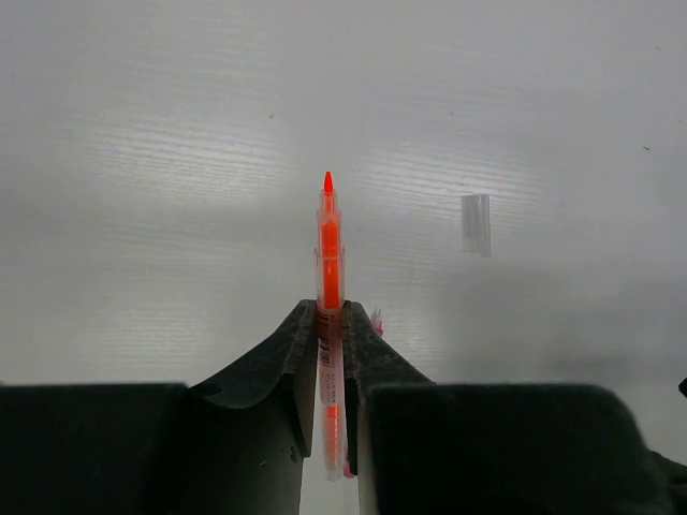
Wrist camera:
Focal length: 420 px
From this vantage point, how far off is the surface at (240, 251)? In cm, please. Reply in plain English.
The camera sees the surface at (240, 251) at a depth of 26.6 cm.

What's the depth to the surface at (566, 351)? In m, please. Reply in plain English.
The estimated depth of the surface at (566, 351) from the camera is 0.317 m.

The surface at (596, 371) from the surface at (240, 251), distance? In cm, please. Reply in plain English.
The segment joining the surface at (596, 371) and the surface at (240, 251) has a length of 28.4 cm.

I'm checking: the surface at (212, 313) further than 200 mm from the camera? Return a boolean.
true

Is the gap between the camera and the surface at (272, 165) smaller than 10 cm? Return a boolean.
false

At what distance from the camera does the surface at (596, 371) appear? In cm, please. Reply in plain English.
In camera coordinates, the surface at (596, 371) has a depth of 32.5 cm.

